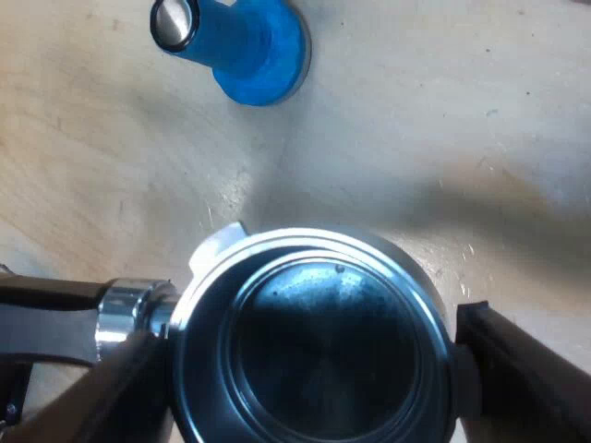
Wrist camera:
What distance separates the blue tamper at (254,51) from the camera? Round it. About 0.25 metres
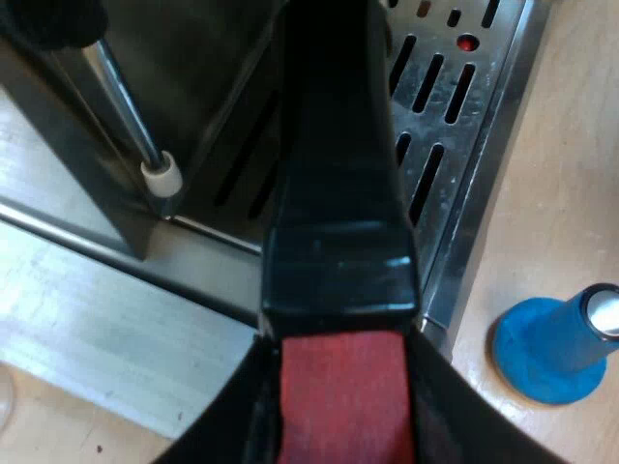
What distance separates the slotted drip tray at (455,87) from the camera? Round it. About 0.28 metres
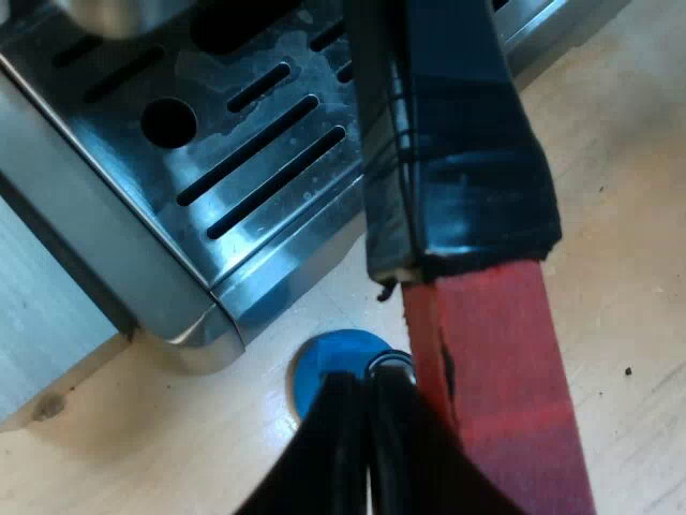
What distance separates the point at (317,423) from the camera? Round it. About 0.09 metres
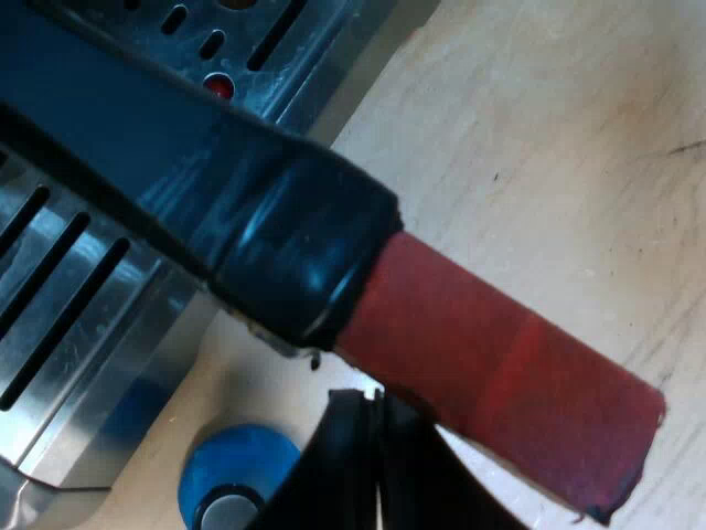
What distance separates the wooden table at (552,133) from the camera? Round it. About 0.33 metres
